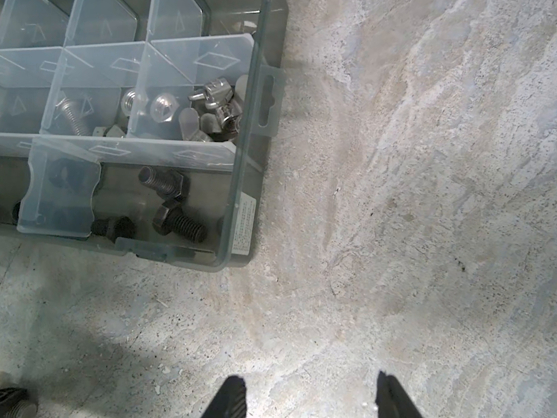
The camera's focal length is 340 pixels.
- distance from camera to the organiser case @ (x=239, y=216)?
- 209 millimeters.
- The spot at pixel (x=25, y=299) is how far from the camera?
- 300 millimeters.
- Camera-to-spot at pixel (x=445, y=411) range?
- 184 millimeters.
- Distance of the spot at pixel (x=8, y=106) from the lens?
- 294 millimeters.
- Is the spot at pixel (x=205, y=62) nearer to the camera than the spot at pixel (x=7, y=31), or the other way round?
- The spot at pixel (x=205, y=62).
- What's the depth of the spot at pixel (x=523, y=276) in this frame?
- 182 millimeters.
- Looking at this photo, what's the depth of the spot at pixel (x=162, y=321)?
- 254 millimeters.
